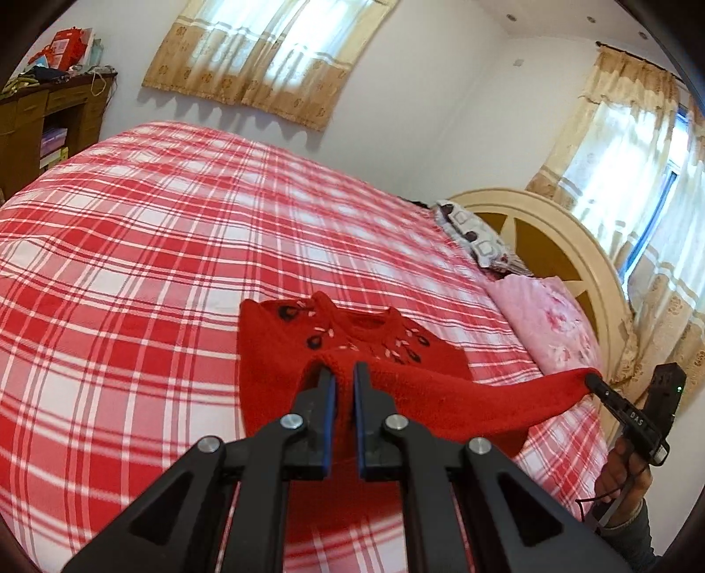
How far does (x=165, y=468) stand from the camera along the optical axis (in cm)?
15.3

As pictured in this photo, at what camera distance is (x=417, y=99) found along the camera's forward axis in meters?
1.69

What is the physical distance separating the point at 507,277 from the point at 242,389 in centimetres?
99.1

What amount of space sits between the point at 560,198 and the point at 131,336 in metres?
1.72

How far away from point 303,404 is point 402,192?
8.155 ft

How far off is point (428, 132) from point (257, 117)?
142.1 centimetres

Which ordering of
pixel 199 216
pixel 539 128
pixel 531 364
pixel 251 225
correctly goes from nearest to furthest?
1. pixel 199 216
2. pixel 251 225
3. pixel 531 364
4. pixel 539 128

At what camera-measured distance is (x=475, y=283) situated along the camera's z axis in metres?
0.90

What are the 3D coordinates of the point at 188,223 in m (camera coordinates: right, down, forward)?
(-0.271, -0.133, 0.399)

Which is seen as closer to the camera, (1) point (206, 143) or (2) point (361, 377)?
(2) point (361, 377)

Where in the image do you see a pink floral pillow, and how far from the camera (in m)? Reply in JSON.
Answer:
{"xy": [547, 326], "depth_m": 0.711}

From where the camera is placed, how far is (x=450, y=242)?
1.14 m

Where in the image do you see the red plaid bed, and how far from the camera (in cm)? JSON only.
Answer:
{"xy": [132, 273], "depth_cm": 27.1}

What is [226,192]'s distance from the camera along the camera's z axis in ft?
1.77

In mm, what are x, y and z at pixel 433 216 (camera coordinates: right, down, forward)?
(533, -495, 1483)

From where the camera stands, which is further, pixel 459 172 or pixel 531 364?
pixel 459 172

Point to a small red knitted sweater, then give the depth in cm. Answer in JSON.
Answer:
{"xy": [269, 353], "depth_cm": 26.7}

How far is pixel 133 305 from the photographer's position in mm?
246

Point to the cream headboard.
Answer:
(573, 238)

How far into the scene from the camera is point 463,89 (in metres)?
1.63

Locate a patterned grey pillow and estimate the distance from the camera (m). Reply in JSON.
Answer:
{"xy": [476, 238], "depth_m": 1.149}

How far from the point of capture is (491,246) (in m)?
1.09
